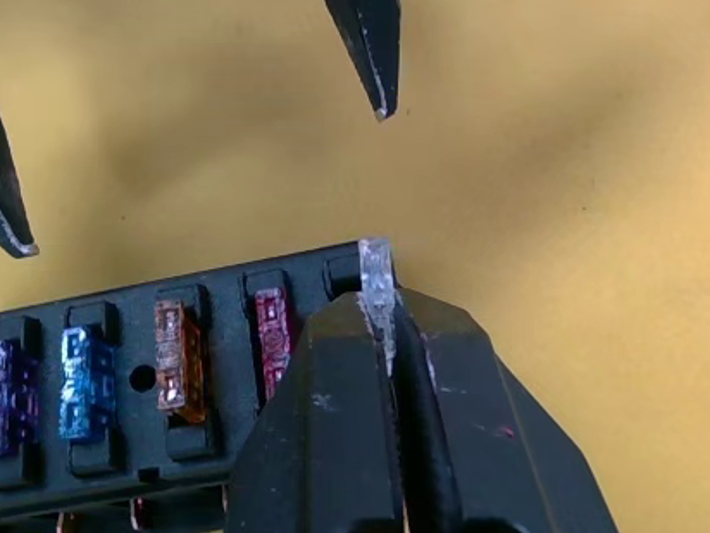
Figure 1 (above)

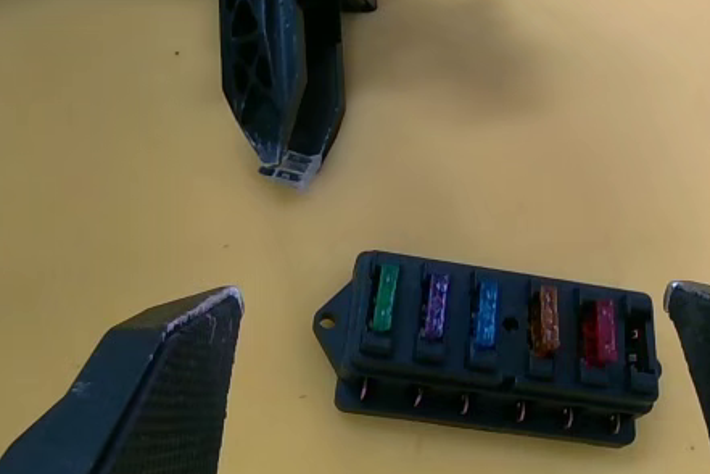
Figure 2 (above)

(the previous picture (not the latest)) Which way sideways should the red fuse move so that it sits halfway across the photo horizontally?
right
